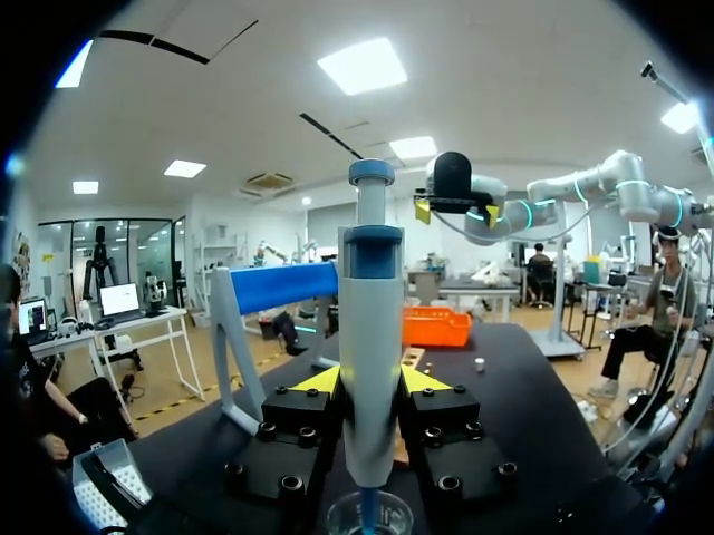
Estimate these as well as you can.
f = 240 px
**In this picture, how far from the camera is the pipette at (368, 336)?**
approximately 9 cm

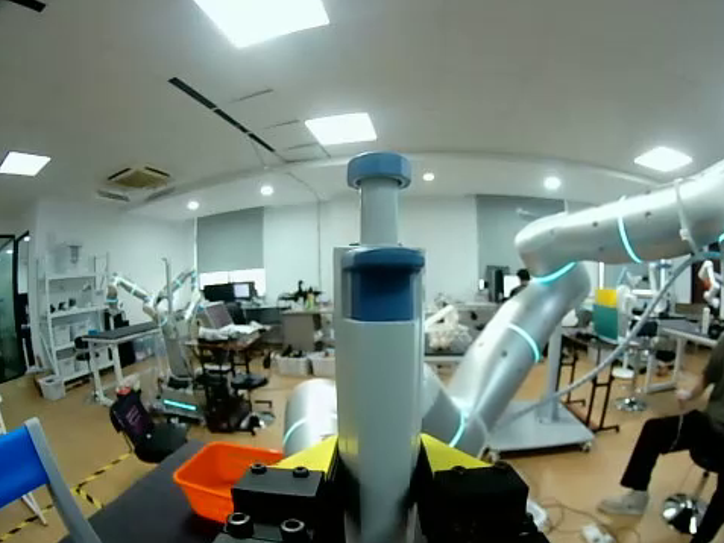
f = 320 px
**In this picture, how far from the camera is the point at (231, 437)?**
approximately 208 cm

